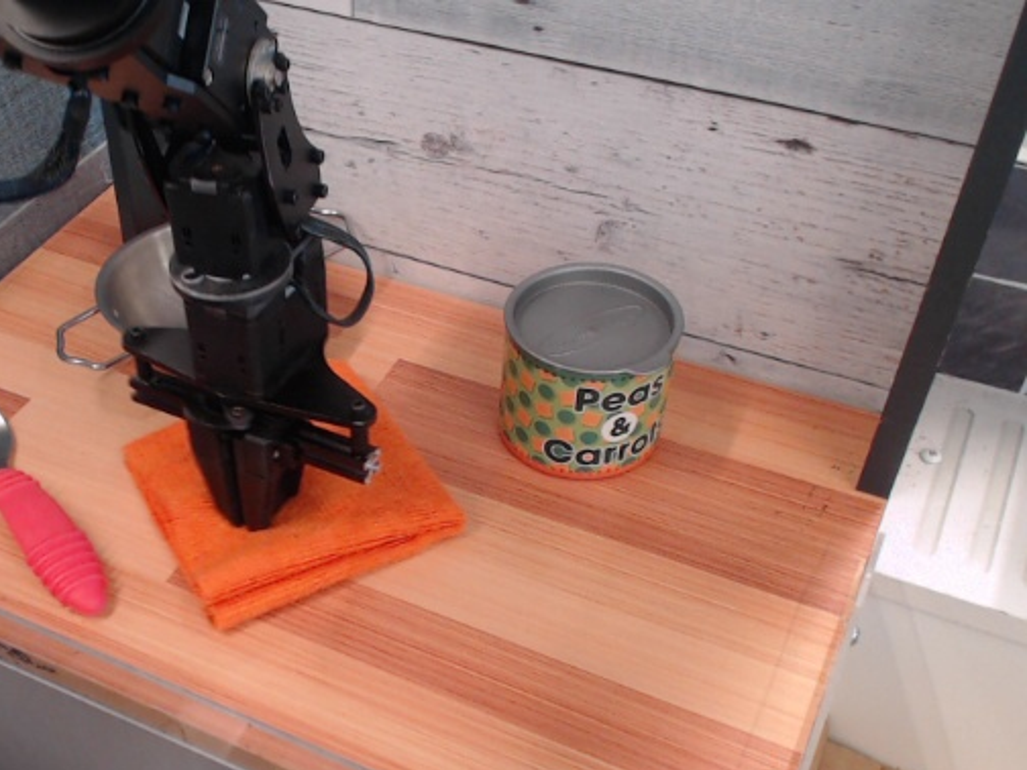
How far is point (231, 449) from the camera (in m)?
0.46
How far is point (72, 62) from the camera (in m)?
0.28
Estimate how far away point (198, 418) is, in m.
0.44
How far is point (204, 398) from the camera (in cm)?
44.3
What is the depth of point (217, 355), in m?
0.42
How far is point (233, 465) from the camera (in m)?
0.46
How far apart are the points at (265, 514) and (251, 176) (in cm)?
13.3
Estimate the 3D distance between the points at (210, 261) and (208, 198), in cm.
2.3
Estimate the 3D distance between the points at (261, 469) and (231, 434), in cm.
2.4
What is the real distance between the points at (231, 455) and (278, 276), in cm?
8.8
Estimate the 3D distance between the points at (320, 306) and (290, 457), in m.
0.05
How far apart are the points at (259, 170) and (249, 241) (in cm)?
2.1
